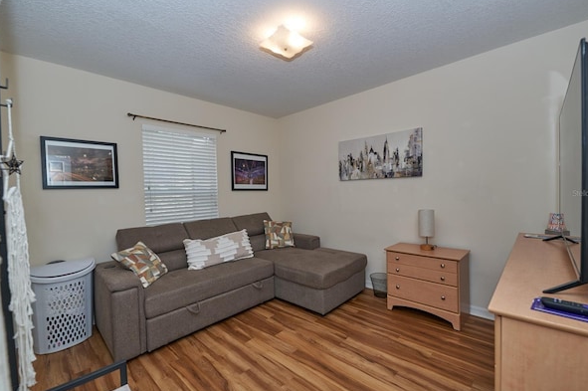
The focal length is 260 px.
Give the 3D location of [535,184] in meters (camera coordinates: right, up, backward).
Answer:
(2.01, 0.09, -2.23)

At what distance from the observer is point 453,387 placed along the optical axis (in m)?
1.66

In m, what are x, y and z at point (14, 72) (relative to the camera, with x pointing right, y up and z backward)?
(-2.34, 1.03, -2.16)

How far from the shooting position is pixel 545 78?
2.16 m

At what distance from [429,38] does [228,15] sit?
1.57m

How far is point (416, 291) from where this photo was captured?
253 centimetres

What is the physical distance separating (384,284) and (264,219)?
1.81 m

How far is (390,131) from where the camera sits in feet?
9.96

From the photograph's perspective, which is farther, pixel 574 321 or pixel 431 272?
pixel 431 272

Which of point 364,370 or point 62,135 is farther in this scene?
point 62,135

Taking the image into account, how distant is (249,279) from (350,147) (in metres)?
2.01

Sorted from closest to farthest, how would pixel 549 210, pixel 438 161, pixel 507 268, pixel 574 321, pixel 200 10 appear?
pixel 574 321 < pixel 507 268 < pixel 200 10 < pixel 549 210 < pixel 438 161

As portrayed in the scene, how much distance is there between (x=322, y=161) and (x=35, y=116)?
3.06 metres

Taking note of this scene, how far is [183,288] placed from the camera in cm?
223

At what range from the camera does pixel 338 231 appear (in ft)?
11.8

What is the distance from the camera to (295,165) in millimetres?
4134

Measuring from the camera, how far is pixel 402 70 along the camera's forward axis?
8.82 feet

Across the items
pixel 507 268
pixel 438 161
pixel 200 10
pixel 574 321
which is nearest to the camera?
pixel 574 321

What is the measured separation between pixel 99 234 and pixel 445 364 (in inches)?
125

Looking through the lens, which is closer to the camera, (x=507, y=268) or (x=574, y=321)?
(x=574, y=321)

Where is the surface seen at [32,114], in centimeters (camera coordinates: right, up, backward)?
(-227, 70, -224)

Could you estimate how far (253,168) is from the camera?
4017mm

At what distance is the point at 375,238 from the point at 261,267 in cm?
142
